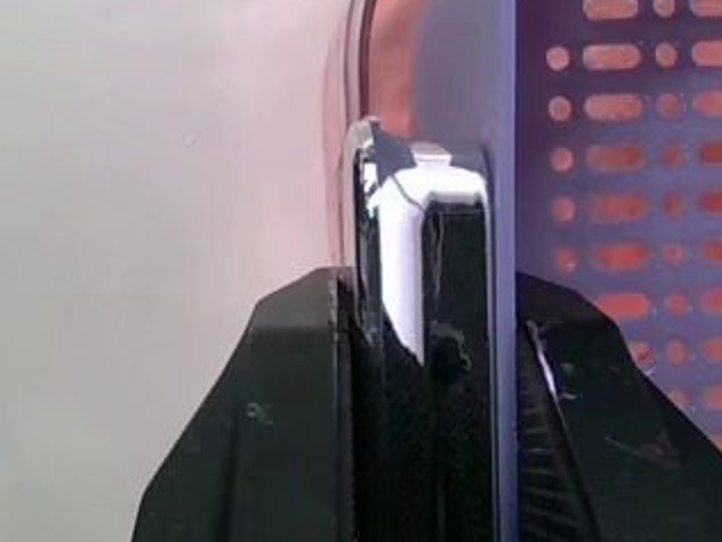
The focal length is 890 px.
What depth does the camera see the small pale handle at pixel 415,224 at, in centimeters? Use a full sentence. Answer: The small pale handle at pixel 415,224 appears at a camera distance of 7.1 cm.
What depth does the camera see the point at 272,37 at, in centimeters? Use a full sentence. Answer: The point at 272,37 appears at a camera distance of 19.1 cm.
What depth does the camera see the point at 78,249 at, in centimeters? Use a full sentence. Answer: The point at 78,249 appears at a camera distance of 19.2 cm.
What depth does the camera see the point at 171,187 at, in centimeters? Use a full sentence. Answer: The point at 171,187 appears at a camera distance of 19.2 cm.
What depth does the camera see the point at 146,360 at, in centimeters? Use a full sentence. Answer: The point at 146,360 appears at a camera distance of 19.7 cm.
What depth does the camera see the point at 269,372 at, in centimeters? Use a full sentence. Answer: The point at 269,372 appears at a camera distance of 7.2 cm.
